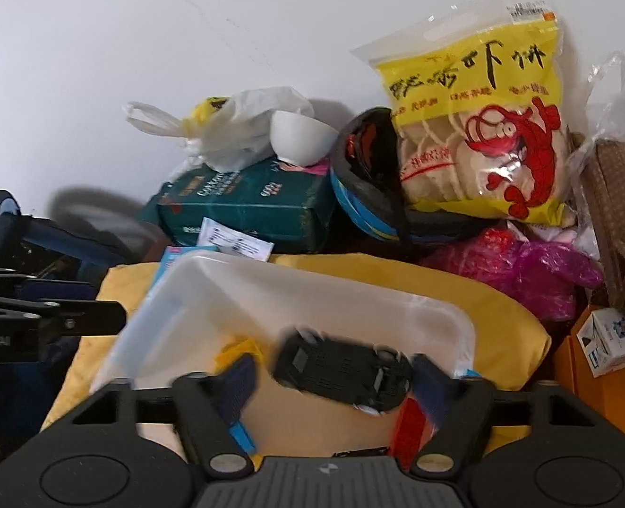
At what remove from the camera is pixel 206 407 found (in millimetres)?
75

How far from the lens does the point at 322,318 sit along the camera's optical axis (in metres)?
0.304

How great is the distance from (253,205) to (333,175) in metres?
0.111

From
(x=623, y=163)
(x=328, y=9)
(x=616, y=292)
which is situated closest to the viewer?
(x=616, y=292)

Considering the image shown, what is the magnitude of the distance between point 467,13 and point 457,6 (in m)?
0.018

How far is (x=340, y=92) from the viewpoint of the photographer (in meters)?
0.502

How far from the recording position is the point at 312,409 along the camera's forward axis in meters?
0.332

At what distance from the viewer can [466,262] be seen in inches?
14.96

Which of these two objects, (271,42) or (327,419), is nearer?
(327,419)

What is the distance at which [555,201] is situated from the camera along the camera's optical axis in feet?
0.973

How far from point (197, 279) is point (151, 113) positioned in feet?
0.665

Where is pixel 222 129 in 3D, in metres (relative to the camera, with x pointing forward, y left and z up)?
(0.451, 0.124, 0.171)

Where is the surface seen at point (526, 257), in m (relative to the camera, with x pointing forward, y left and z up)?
(0.337, -0.235, -0.001)

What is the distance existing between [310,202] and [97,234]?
884mm

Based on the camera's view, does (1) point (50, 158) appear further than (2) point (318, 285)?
Yes

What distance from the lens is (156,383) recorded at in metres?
0.290

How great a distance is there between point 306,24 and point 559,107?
353 millimetres

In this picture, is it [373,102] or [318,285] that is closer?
[318,285]

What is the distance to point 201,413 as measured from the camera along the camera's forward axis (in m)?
0.072

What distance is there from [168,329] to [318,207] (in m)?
0.237

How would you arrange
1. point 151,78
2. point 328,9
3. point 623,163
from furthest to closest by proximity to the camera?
1. point 151,78
2. point 328,9
3. point 623,163

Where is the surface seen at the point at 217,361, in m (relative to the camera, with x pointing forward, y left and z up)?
(0.373, 0.108, -0.118)

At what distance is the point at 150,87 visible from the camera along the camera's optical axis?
57.6cm
